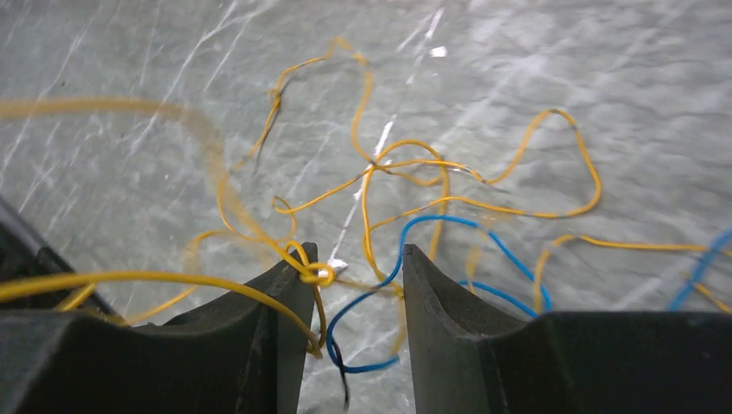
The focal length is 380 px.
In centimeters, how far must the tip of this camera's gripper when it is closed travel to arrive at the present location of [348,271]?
5.9

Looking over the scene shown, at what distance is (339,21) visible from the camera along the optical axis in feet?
0.704

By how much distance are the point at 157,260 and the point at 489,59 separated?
0.845 feet

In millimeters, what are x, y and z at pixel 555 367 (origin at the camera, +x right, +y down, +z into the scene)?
(15, 13, 31)

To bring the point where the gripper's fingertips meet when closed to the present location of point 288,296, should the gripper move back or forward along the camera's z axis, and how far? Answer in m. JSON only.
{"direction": "back", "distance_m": 0.052}

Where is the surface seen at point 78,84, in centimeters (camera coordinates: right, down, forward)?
(-26.0, -10.6, 32.6)

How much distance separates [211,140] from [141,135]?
0.076 metres

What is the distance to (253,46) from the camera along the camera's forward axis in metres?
0.242

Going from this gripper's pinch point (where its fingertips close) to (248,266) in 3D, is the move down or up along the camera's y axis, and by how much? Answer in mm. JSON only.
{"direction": "down", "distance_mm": 20}

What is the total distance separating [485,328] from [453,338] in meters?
0.019

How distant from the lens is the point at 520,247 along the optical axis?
0.169 metres

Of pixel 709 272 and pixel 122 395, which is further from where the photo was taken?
pixel 709 272

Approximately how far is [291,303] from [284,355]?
1.3cm

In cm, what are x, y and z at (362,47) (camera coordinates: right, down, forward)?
(-0.5, -8.8, 20.8)

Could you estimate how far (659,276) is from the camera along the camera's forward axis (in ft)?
0.480

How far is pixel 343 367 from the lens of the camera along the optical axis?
0.204m

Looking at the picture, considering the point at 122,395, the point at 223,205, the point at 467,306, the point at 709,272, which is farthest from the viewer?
the point at 223,205

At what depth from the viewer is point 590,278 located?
156mm

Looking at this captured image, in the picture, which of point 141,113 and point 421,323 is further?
point 141,113

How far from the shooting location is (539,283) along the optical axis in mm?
164

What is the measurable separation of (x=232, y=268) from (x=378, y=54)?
0.521ft

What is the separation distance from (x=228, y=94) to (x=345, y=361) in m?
0.185

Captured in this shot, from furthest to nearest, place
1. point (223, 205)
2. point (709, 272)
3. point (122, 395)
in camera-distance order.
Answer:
point (223, 205) > point (709, 272) > point (122, 395)

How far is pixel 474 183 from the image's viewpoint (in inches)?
7.03

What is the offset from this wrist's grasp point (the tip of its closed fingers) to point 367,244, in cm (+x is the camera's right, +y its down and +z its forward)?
(0.3, 0.2, 5.2)

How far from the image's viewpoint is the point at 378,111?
0.202 metres

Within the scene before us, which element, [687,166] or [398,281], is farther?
[398,281]
